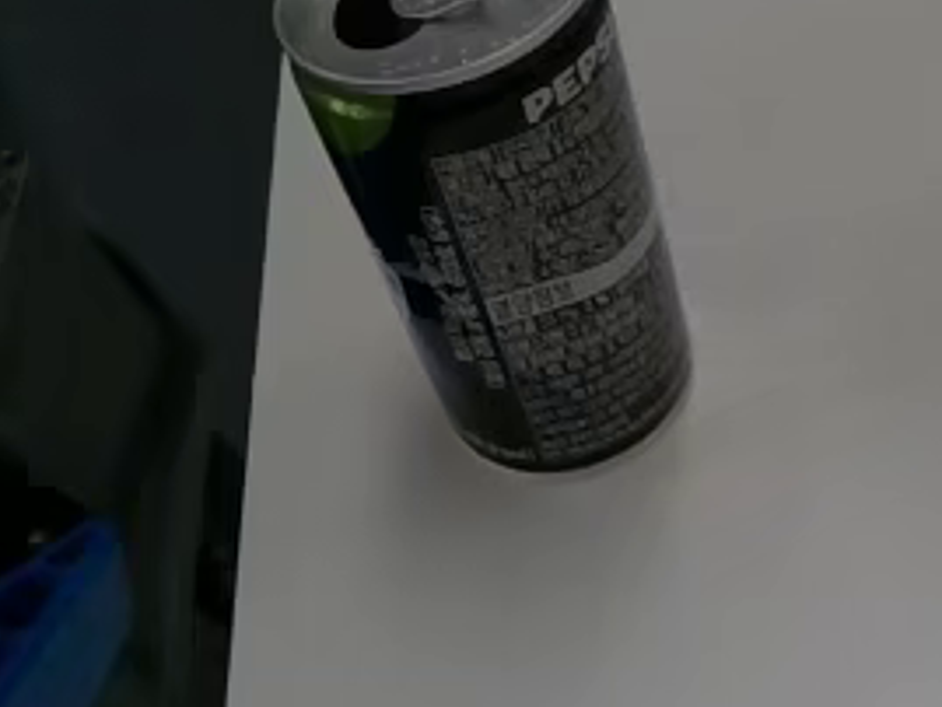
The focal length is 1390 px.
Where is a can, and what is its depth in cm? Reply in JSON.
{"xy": [478, 92], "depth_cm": 20.0}
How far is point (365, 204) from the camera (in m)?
0.219
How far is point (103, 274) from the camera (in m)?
0.499
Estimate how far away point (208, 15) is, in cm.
172.8
